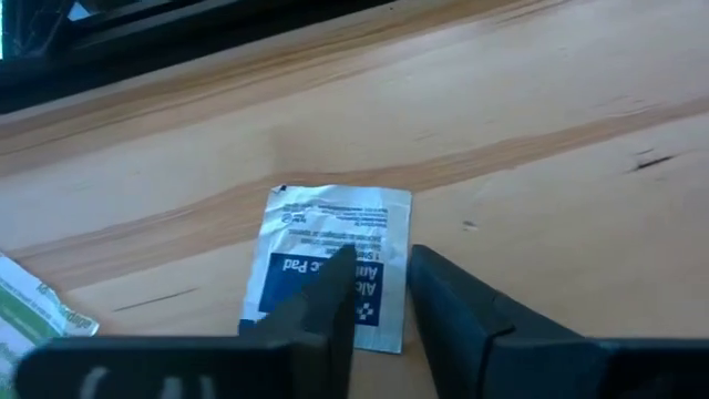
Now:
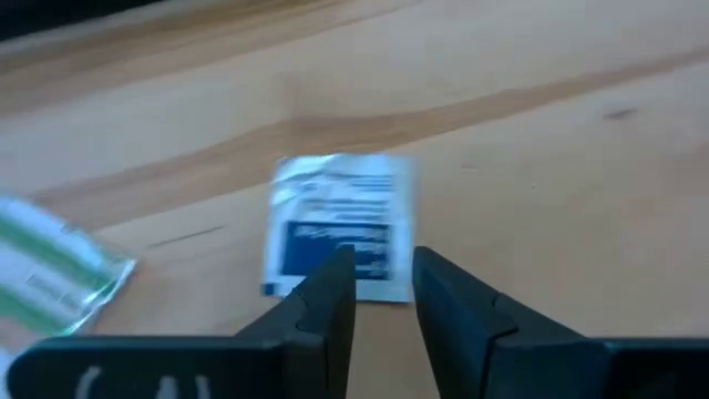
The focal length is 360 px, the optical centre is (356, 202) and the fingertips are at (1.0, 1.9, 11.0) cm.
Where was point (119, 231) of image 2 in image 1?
[92, 292]
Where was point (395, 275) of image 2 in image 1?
[388, 321]
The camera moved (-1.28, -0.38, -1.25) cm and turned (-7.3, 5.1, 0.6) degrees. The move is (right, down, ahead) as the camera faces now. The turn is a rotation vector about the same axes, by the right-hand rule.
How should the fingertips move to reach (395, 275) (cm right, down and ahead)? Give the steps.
Match in image 1: (388, 321)
Lens distortion: small
With the camera's turn undone = (388, 321) rotated by (7.3, -5.1, -0.6) degrees = (356, 271)
Parallax in x = 356 − 395 = -39 px
Pixels from centre = 356 − 356 = 0 px
Depth = (focal length × move right − pixels from centre × move ahead) ÷ parallax = (360 × (-1.28) − 0 × (-1.25)) ÷ (-39) = (-460.8 − 0) ÷ (-39) = -460.8 ÷ (-39) = 11.8 cm
Right of the camera = (x − centre x) × depth ÷ focal length = (395 − 356) × 11.8 ÷ 360 = 1.3 cm
Down from the camera = (y − centre y) × depth ÷ focal length = (275 − 202) × 11.8 ÷ 360 = 2.4 cm
Offset = (right, down, depth) − fingertips = (1.3, 2.4, 11.8) − (1.0, 1.9, 11.0) = (0.3, 0.5, 0.8) cm
If I closed now, would that point be between the fingertips? maybe
